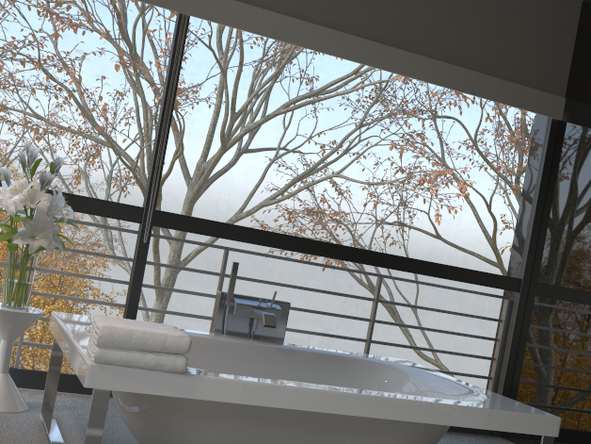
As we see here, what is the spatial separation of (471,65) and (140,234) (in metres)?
2.38

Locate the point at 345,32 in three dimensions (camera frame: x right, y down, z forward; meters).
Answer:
(0.30, -1.14, 5.08)

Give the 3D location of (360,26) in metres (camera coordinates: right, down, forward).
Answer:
(0.40, -1.18, 5.12)

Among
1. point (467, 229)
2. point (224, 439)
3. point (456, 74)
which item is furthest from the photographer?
point (467, 229)

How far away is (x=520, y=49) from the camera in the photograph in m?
5.54

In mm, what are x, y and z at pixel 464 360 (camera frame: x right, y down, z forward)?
(1512, 1239, 7415)

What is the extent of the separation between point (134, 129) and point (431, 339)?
10.1ft

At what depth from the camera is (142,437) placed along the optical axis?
10.8 ft

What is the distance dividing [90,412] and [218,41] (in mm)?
16487

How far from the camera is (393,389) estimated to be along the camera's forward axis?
4.21 metres

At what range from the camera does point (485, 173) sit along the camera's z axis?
7.62 metres

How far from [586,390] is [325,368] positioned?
1.75 metres

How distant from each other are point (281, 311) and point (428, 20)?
2.15 metres

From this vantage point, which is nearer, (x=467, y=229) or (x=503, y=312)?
(x=467, y=229)

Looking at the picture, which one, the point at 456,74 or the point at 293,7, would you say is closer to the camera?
the point at 293,7

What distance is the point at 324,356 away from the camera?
430 centimetres

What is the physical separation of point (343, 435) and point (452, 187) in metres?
4.45

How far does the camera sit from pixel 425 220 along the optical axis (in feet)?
23.9

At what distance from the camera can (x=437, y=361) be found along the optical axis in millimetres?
20269

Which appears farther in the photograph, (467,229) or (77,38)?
(467,229)

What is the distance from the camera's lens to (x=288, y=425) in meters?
3.24

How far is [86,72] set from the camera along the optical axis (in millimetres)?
6393

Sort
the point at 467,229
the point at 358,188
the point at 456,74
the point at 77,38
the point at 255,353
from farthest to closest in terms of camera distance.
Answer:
the point at 467,229
the point at 358,188
the point at 77,38
the point at 456,74
the point at 255,353
